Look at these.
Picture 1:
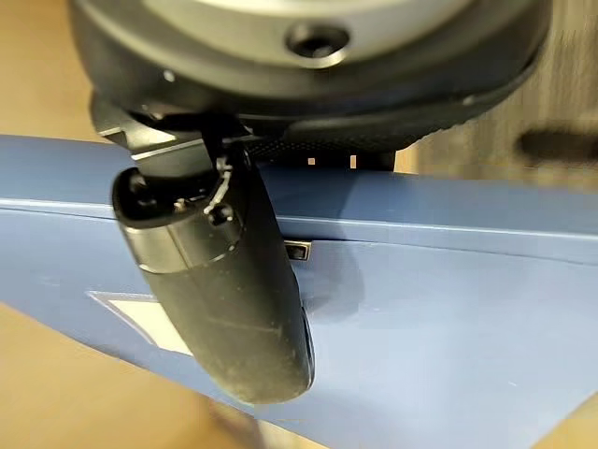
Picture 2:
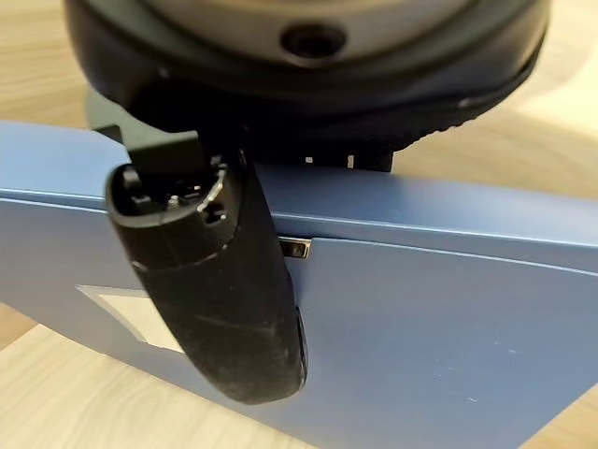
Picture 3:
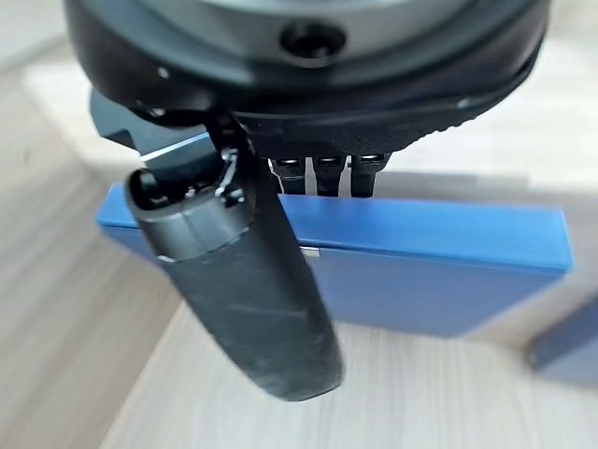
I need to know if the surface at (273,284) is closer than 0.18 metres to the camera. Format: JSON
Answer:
{"result": true}
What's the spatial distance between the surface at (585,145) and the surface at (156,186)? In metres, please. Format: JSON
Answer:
{"result_m": 0.228}
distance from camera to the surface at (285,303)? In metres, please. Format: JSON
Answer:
{"result_m": 0.076}
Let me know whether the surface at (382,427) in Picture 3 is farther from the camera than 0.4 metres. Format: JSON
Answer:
{"result": false}
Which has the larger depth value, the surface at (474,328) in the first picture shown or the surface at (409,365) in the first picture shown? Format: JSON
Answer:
{"result": "surface at (409,365) in the first picture shown"}
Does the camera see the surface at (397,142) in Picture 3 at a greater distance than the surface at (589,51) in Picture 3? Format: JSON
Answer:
{"result": false}
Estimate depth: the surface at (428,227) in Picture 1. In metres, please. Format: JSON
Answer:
{"result_m": 0.080}
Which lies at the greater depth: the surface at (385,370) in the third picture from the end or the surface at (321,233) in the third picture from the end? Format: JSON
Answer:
{"result": "surface at (385,370) in the third picture from the end"}
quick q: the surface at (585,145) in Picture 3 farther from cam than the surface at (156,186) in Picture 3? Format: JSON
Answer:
{"result": true}
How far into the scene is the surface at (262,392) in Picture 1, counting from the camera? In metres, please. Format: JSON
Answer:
{"result_m": 0.092}
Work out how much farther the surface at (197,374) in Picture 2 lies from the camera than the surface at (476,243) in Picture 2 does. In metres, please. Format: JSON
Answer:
{"result_m": 0.138}
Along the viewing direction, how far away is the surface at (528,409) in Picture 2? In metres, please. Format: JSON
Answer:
{"result_m": 0.123}
